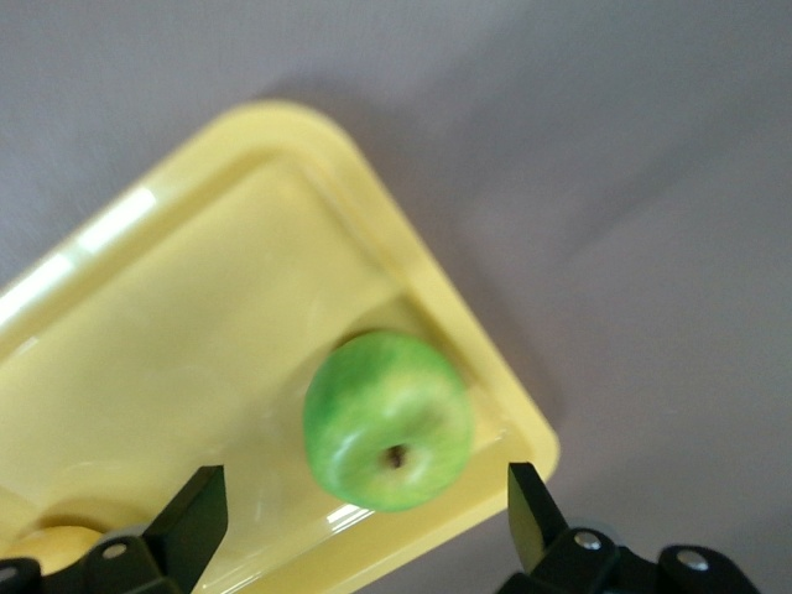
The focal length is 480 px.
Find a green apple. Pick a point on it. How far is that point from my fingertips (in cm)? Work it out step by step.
Where the fingertips would meet: at (367, 473), depth ≈ 16.4 cm
Green apple: at (389, 422), depth ≈ 20.7 cm
Forward = object depth - fingertip depth = 20.7 - 16.4 = 4.3 cm
Right of the fingertips ≈ 0.7 cm
Down from the fingertips ≈ -0.6 cm
Total distance = sqrt(forward^2 + right^2 + down^2) = sqrt(4.3^2 + 0.7^2 + (-0.6)^2) = 4.4 cm
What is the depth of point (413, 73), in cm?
20.0
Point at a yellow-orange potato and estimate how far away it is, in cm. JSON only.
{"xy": [51, 548], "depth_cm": 26.9}
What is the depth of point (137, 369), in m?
0.246
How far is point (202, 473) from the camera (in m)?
0.140
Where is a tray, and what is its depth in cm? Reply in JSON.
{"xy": [186, 322], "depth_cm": 23.7}
